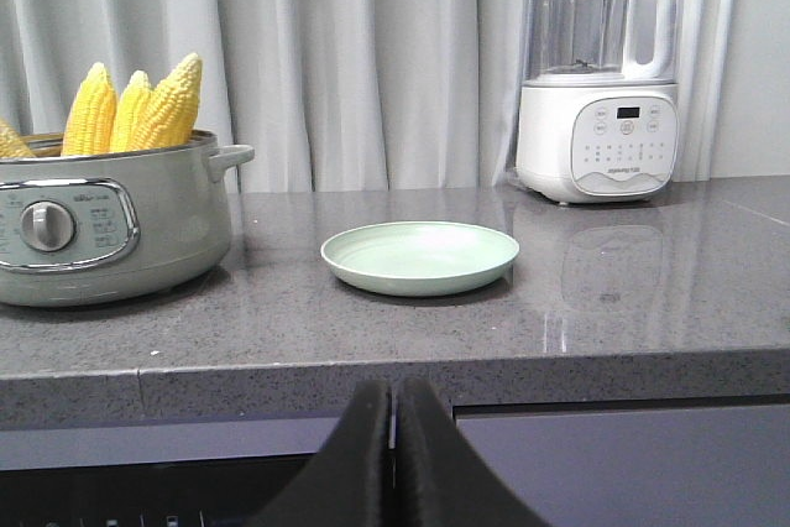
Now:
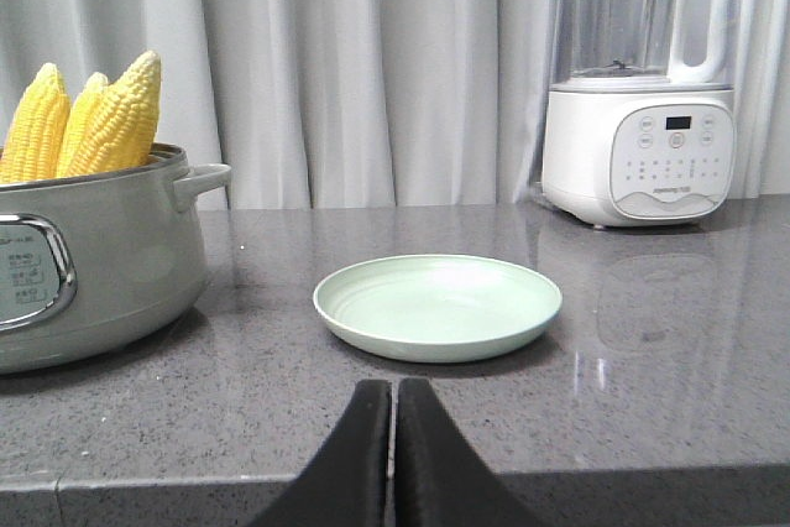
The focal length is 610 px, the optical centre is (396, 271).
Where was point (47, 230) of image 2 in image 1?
[119, 191]
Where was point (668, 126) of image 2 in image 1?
[619, 115]
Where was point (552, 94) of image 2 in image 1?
[523, 89]
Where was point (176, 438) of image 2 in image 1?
[222, 343]
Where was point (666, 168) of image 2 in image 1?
[619, 152]
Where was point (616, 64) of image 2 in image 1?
[579, 63]
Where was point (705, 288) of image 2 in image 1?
[642, 247]
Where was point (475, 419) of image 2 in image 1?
[445, 330]
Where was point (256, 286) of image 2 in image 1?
[271, 249]
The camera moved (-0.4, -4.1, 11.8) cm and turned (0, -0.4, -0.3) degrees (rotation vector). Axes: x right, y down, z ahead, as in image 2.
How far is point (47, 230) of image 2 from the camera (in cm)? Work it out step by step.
Same point in image 1: (119, 191)
Lens distortion: small
Without the rotation = (119, 191) rotated by (0, 0.4, 0.3) degrees = (125, 190)
Disparity in x = 125 − 47 = 78 px
Pixels from centre = 125 − 396 = -271 px
Depth = (focal length × move right − pixels from centre × move ahead) ÷ disparity = (610 × (-0.4) − (-271) × 11.8) ÷ 78 = (-244 − (-3197.8)) ÷ 78 = 2953.8 ÷ 78 = 37.9 cm
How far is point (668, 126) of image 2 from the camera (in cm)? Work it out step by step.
Same point in image 1: (619, 115)
Lens distortion: small
Without the rotation = (619, 115) rotated by (0, 0.4, 0.3) degrees = (625, 116)
Disparity in x = 625 − 668 = -43 px
Pixels from centre = 625 − 396 = 229 px
Depth = (focal length × move right − pixels from centre × move ahead) ÷ disparity = (610 × (-0.4) − 229 × 11.8) ÷ (-43) = (-244 − 2702.2) ÷ (-43) = -2946.2 ÷ (-43) = 68.5 cm
